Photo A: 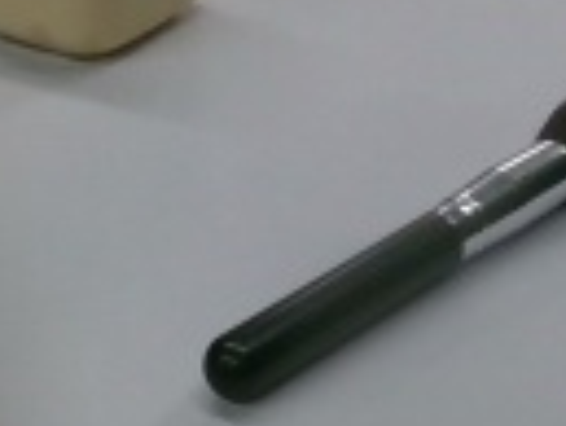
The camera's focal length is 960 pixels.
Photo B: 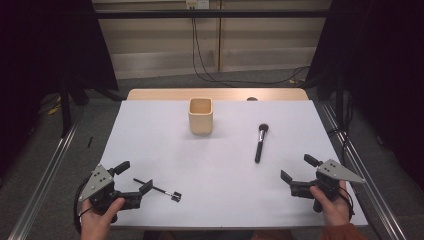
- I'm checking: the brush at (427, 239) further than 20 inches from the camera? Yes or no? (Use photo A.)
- no
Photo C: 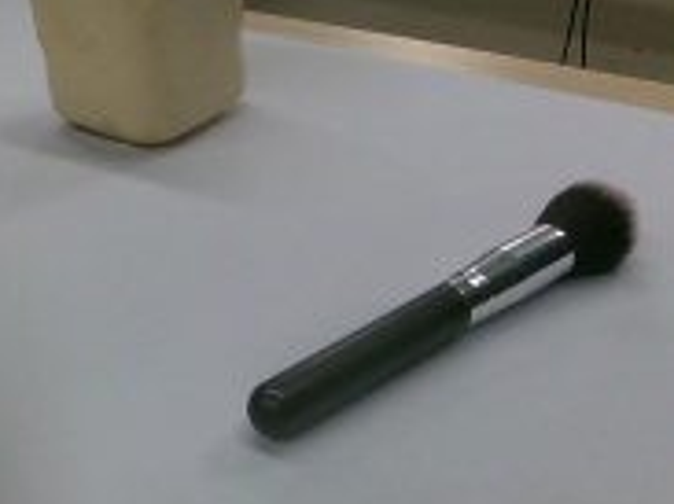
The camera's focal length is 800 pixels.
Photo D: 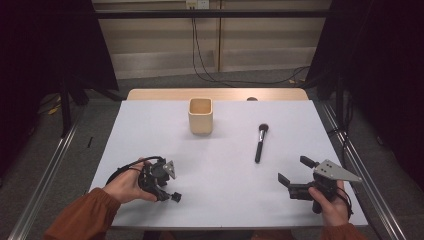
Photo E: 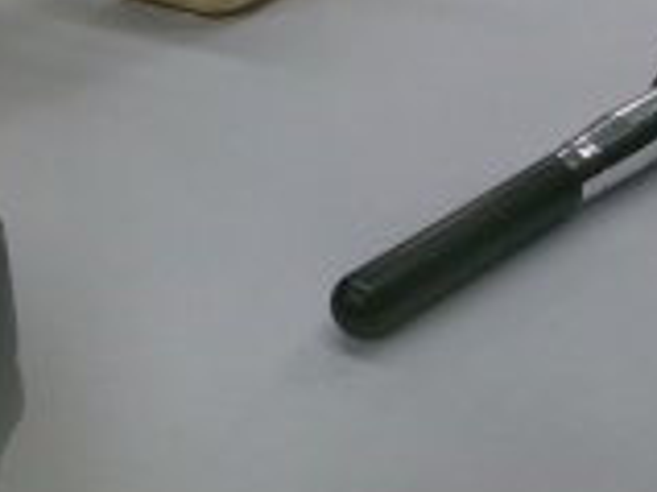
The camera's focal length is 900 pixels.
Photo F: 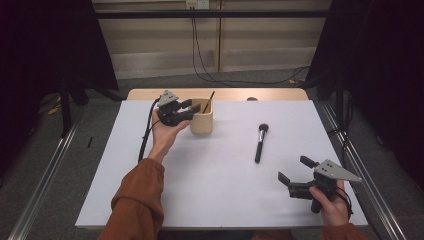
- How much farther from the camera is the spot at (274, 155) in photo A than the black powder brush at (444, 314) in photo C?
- 2.8 inches
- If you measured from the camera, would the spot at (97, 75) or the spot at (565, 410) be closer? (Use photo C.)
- the spot at (565, 410)
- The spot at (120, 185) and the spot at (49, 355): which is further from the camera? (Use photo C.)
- the spot at (120, 185)
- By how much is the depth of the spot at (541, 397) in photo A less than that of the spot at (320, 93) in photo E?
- 3.8 inches
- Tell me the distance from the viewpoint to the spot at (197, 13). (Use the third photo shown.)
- 14.5 inches
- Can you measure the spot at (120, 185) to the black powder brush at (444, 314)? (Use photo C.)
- 6.7 inches
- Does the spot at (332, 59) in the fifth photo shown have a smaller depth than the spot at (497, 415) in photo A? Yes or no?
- no
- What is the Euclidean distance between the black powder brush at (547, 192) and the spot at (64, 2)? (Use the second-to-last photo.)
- 10.4 inches
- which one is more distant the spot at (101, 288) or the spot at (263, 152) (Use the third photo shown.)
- the spot at (263, 152)
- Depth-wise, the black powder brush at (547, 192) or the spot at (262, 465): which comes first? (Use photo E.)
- the spot at (262, 465)
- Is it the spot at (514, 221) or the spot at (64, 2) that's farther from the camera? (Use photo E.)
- the spot at (64, 2)
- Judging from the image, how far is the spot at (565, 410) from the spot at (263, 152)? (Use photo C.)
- 7.8 inches
